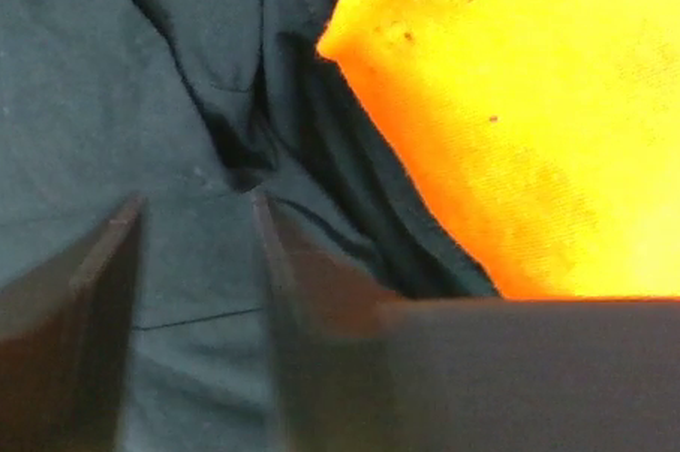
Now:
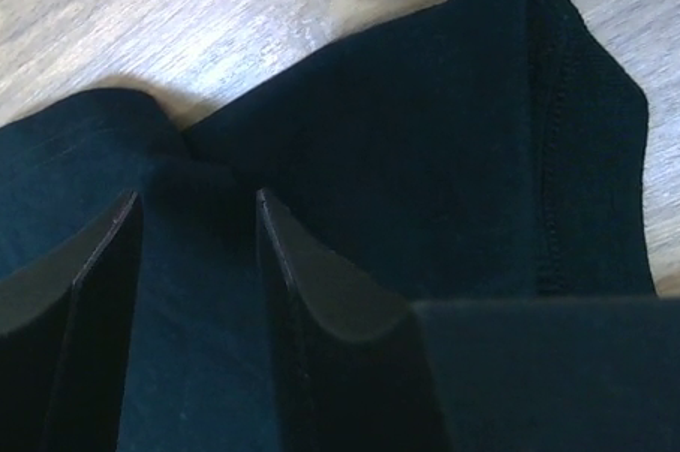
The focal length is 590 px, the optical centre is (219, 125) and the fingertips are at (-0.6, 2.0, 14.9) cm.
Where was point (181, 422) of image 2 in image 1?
[6, 118]
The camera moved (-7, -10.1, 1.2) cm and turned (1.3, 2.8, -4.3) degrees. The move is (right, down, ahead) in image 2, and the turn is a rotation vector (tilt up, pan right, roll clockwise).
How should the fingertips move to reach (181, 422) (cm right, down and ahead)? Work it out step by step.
Same point in image 1: (6, 118)
Lens distortion: small
Corrected for the turn = (6, 118) rotated by (-1.3, -2.8, 4.3) degrees = (-26, 114)
Parallax in y = 114 - 422 = -308 px
Pixels from centre = 114 - 125 = -11 px
Depth = (focal length · move down - pixels from centre · move ahead) / parallax = (590 · (-10.1) - (-11) · 1.2) / (-308) = (-5959 - (-13.2)) / (-308) = -5945.8 / (-308) = 19.3 cm
Right of the camera = (x - centre x) · depth / focal length = (181 - 219) · 19.3 / 590 = -1.2 cm
Down from the camera = (y - centre y) · depth / focal length = (422 - 125) · 19.3 / 590 = 9.7 cm
From the fingertips = (right, down, depth) - fingertips = (-1.2, 9.7, 19.3) - (-0.6, 2.0, 14.9) = (-0.6, 7.7, 4.4) cm
Would the fingertips close on that exact spot? no
